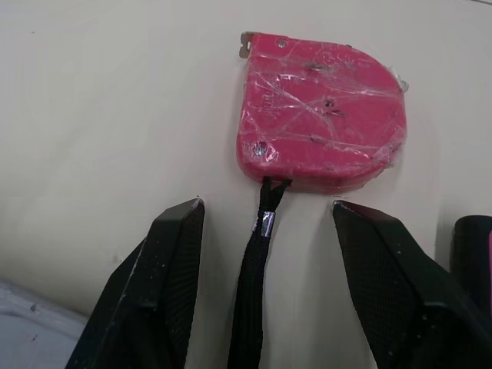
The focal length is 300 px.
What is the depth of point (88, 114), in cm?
12.3
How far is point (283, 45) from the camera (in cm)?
11.6
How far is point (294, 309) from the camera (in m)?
0.10
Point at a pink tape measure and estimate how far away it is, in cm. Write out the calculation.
Position in the image: (319, 115)
Endpoints: (241, 107), (405, 127)
Apparent span = sqrt((405 - 241)**2 + (127 - 107)**2) = 165 px
True span ~ 5.8 cm
Depth = focal length * true span / apparent span = 300 * 5.8 / 165 = 10.5 cm
